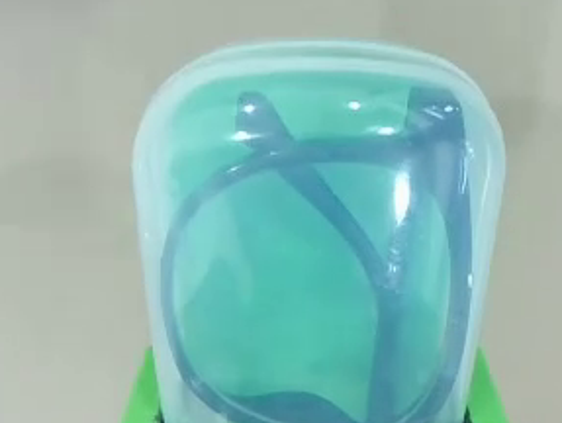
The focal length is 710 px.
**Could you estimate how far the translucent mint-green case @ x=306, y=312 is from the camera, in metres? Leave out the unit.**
0.114

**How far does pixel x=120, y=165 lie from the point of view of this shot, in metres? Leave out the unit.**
0.284

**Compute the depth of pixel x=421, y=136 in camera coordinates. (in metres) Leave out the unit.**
0.108

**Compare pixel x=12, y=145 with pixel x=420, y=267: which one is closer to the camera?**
pixel x=420, y=267

